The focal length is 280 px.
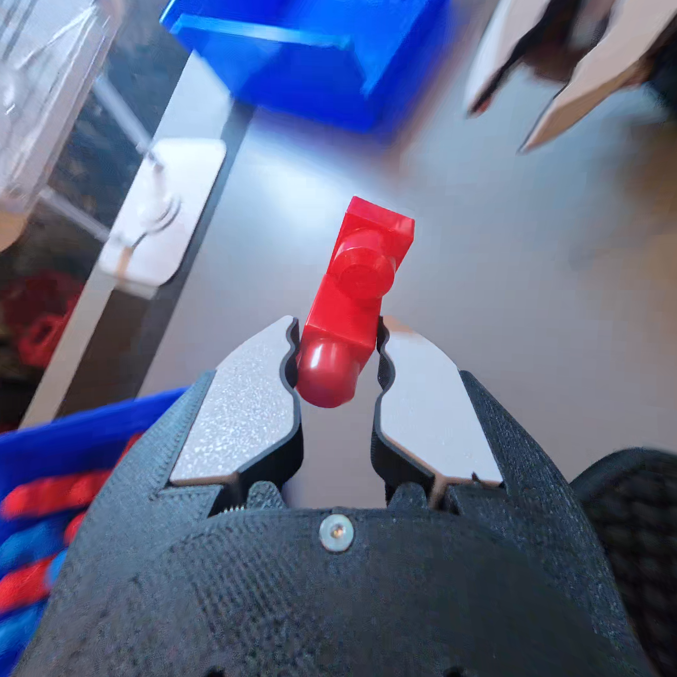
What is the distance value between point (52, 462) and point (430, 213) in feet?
1.700

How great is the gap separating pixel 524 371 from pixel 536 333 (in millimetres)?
35

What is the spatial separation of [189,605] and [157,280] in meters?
0.443

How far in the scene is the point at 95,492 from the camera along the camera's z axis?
315 millimetres

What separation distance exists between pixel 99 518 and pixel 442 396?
0.084 metres

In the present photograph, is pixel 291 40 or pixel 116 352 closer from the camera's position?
pixel 291 40

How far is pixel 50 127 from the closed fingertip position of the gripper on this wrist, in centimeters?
34.8

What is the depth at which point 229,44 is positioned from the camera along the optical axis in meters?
0.329

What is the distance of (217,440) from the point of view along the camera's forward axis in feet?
0.230

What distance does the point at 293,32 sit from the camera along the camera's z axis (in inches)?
10.59

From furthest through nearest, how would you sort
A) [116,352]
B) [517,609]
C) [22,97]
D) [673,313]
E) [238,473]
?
[116,352] → [22,97] → [673,313] → [238,473] → [517,609]

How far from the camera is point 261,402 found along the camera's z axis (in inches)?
3.19

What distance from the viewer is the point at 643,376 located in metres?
0.216

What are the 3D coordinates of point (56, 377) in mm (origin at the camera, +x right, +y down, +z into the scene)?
(-421, 59, 425)

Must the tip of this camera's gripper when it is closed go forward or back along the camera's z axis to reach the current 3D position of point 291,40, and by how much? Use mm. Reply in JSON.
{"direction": "forward", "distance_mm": 124}

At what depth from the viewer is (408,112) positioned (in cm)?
33.3

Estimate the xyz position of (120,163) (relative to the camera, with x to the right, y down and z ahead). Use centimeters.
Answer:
(-125.4, -100.6, 163.6)

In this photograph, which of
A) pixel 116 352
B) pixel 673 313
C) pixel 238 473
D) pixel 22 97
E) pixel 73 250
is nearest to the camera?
pixel 238 473

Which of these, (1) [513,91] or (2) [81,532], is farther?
(1) [513,91]

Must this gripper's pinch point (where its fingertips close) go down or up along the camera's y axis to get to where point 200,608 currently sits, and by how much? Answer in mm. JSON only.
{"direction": "down", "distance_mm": 48}

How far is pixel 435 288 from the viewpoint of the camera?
280 mm

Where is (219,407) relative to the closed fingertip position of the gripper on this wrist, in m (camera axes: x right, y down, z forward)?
(-0.033, 0.028, -0.065)

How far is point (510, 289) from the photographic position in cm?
25.9

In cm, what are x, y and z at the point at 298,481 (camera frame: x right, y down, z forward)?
(-4.0, 14.1, 28.1)

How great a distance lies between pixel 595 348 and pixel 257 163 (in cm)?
43.6

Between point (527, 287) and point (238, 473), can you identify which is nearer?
point (238, 473)

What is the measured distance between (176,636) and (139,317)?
0.448 meters
